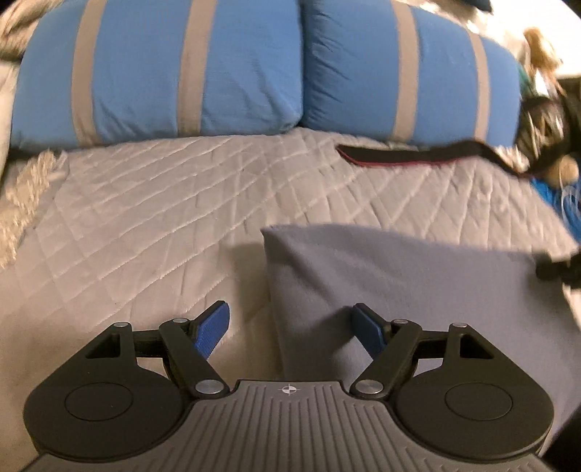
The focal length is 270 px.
In camera coordinates, the folded grey garment @ 399,280 has a depth of 6.1 inches.
The quilted grey bedspread @ 153,203 lies at roughly 11.5 inches from the camera.
The estimated depth of the surface at 337,24 from the camera is 14.0 inches.
From the viewpoint of this photo, the surface at 227,365 is 6.6 inches away.
The straight-line distance between the quilted grey bedspread @ 153,203 and the surface at 459,211 is 16.5 inches.
The range from the camera to the surface at 459,211 is 13.6 inches.
Seen from the camera, of the surface at 338,39 and the surface at 184,281 the further one is the surface at 338,39.
